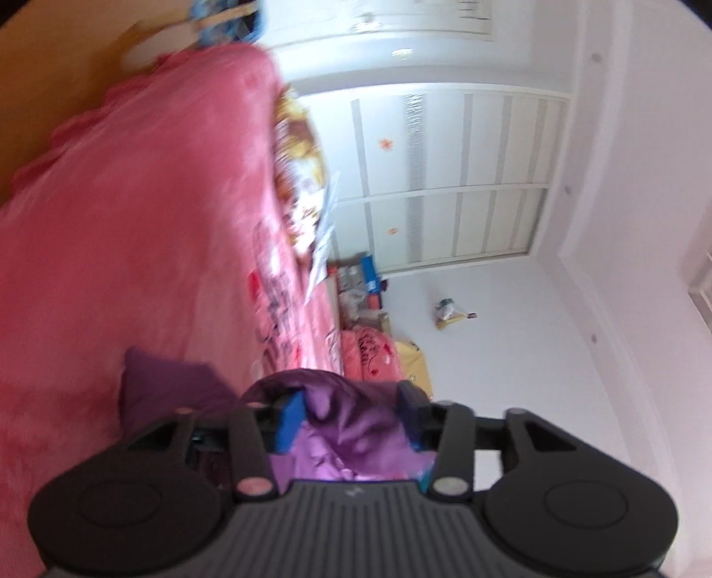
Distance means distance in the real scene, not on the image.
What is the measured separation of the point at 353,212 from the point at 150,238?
2.298 m

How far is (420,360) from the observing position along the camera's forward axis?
7.573ft

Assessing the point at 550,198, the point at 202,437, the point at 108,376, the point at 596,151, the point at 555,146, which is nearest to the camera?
the point at 202,437

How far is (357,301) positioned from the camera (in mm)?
2392

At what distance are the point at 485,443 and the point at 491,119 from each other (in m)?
2.399

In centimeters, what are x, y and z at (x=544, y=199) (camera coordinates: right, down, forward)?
(161.1, -98.4, 238.6)

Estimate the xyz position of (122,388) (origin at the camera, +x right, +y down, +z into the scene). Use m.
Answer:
(-0.128, 0.040, 0.147)

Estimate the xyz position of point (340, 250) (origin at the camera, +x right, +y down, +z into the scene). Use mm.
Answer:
(-121, -519, 2660)

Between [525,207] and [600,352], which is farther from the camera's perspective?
[525,207]

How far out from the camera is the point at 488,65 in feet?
6.141

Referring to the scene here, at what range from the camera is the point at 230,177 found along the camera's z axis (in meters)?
0.360

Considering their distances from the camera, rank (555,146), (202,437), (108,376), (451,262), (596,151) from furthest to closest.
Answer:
(451,262)
(555,146)
(596,151)
(108,376)
(202,437)

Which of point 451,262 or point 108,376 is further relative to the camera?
point 451,262

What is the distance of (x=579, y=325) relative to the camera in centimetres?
230.6

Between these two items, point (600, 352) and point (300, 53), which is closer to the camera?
point (300, 53)

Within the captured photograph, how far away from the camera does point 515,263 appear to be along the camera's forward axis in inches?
111.10

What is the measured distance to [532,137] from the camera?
1.940 m

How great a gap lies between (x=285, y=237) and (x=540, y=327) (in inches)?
94.04

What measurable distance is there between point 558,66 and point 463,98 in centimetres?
95.0

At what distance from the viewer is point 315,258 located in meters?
0.763

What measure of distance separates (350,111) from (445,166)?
2.585ft

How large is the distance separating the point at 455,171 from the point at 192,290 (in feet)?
7.699

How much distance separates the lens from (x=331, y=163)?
2.040 metres
